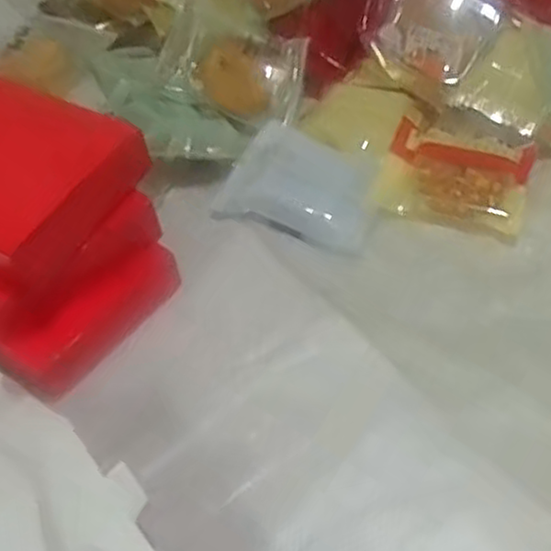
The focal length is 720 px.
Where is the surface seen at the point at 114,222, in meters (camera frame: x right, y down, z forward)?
(-0.111, -0.037, 0.526)

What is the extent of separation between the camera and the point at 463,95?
25.86 inches

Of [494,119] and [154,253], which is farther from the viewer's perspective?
[494,119]

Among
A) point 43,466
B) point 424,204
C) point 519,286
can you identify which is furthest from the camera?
point 424,204

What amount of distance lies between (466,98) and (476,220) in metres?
0.137

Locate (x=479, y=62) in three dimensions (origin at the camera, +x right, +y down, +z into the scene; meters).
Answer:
(0.190, -0.199, 0.655)

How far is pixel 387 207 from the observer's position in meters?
0.607

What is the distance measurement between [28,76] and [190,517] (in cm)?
51.2

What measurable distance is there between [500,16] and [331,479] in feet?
1.490

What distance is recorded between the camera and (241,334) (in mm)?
546

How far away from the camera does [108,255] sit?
0.533 m

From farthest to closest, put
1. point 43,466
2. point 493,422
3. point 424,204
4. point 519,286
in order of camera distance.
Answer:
point 424,204, point 519,286, point 493,422, point 43,466

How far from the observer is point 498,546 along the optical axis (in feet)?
1.405

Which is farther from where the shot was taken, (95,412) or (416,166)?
(416,166)

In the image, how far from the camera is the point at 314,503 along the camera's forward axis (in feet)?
1.520

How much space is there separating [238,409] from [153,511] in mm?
87

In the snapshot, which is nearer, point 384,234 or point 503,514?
point 503,514

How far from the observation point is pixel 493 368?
0.505m

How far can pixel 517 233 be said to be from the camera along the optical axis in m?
0.579

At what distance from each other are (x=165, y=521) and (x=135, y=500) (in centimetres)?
6.0

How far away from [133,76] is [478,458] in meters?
0.485

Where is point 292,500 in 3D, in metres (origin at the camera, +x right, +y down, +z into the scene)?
(0.011, 0.147, 0.468)

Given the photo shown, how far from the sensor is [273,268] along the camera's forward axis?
1.916 feet
